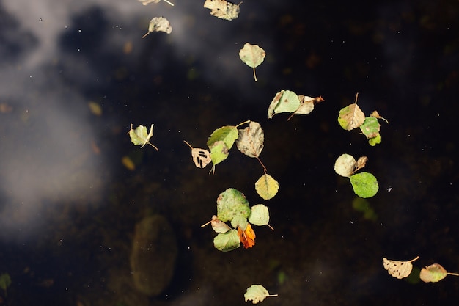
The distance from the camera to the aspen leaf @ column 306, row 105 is 89 centimetres.
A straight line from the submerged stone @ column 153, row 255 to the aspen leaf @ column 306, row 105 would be 38 centimetres long.
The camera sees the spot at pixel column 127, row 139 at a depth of 90 centimetres.
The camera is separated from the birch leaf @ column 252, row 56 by 89 centimetres.
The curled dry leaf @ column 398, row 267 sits 90 centimetres from the camera.
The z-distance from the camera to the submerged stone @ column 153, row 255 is 91 centimetres.
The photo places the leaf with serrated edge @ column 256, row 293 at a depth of 91 centimetres.
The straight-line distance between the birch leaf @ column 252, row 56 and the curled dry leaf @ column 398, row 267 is 45 centimetres.
